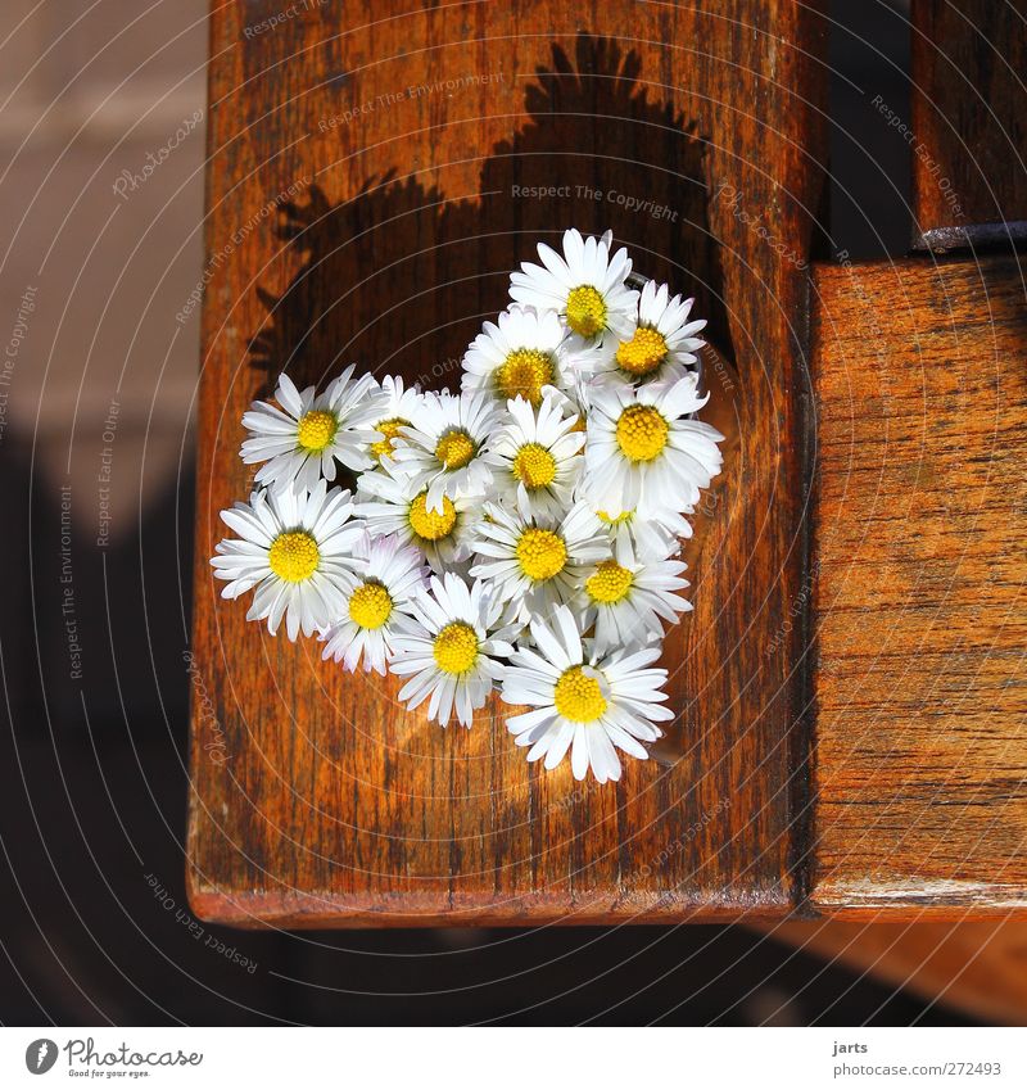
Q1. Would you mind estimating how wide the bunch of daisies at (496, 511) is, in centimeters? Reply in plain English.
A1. From the image, the width of the bunch of daisies at (496, 511) is estimated at 7.2 cm.

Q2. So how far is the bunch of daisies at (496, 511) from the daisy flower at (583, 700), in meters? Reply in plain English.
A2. From the bunch of daisies at (496, 511) to the daisy flower at (583, 700) it is 0.030 m.

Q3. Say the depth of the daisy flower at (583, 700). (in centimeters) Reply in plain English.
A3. The depth of the daisy flower at (583, 700) is 22.6 cm.

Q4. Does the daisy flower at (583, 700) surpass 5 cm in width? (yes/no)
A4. No.

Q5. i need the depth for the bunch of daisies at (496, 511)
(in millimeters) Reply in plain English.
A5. The bunch of daisies at (496, 511) lies at roughly 219 mm from the camera.

